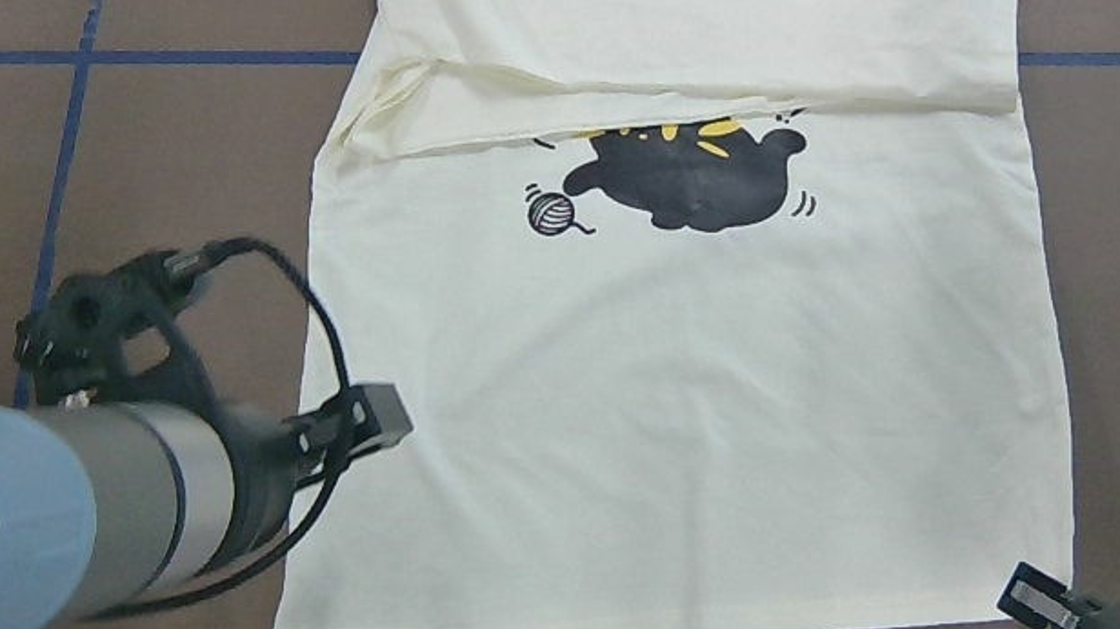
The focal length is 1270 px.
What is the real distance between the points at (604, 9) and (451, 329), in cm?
25.2
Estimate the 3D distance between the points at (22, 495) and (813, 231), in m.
0.550
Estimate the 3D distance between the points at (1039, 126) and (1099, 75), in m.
0.059
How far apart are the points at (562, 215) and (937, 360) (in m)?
0.265
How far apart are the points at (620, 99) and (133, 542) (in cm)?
50.6
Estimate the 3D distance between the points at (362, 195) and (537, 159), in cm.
12.0
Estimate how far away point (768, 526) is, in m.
0.786
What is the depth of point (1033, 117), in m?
0.890
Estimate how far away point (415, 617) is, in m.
0.762
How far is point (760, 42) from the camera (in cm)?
90.0
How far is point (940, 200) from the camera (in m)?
0.857
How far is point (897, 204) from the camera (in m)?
0.860
